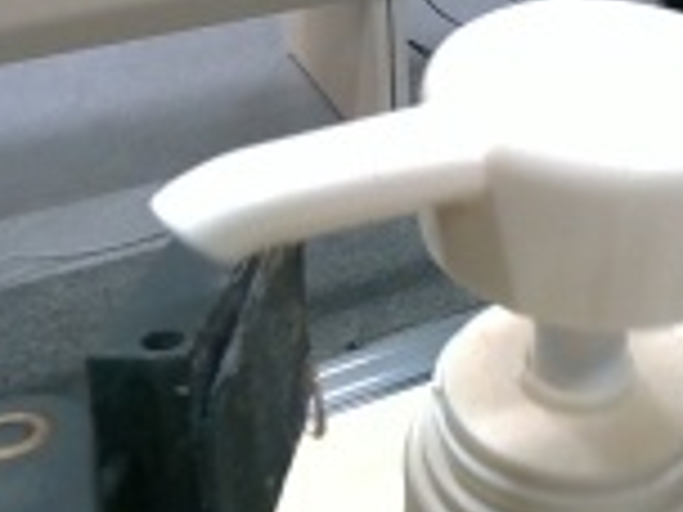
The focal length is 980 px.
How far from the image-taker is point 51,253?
1670 millimetres

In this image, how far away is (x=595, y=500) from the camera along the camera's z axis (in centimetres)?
8.1

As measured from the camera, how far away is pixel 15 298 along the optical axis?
1.566m

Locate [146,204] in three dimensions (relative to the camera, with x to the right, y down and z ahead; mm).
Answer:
(-335, -93, 1771)

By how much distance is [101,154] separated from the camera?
1915mm

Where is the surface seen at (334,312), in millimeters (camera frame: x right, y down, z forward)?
(-5, 82, 1487)

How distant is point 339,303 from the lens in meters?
1.504

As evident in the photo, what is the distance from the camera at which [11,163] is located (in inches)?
75.00

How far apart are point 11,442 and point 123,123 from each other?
6.550ft

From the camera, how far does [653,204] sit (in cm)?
6.3

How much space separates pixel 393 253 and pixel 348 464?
1.213m

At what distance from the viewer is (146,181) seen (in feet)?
5.989

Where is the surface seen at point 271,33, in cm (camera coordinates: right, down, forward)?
(-15.8, -52.5, 231.0)

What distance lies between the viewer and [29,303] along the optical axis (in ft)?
5.110
